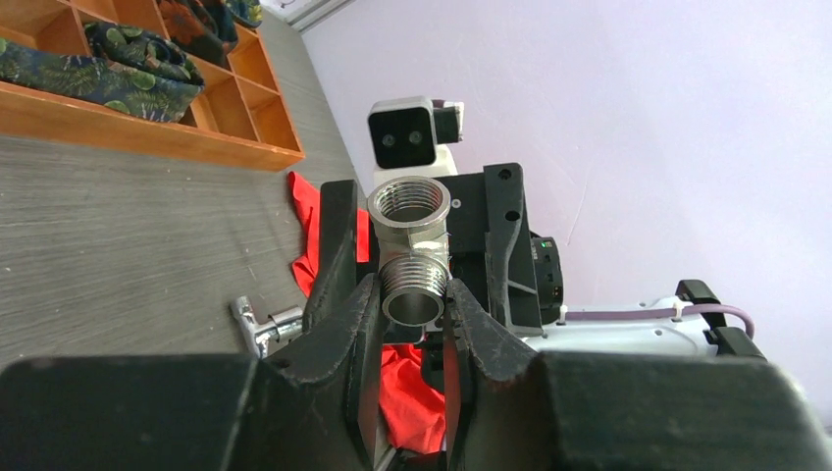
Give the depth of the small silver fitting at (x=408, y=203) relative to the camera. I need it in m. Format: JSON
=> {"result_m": 0.140}
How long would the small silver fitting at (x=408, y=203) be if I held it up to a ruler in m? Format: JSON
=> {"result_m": 0.047}
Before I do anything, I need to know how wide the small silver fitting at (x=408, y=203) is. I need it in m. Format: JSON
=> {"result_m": 0.022}
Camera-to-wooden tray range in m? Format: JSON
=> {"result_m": 0.278}
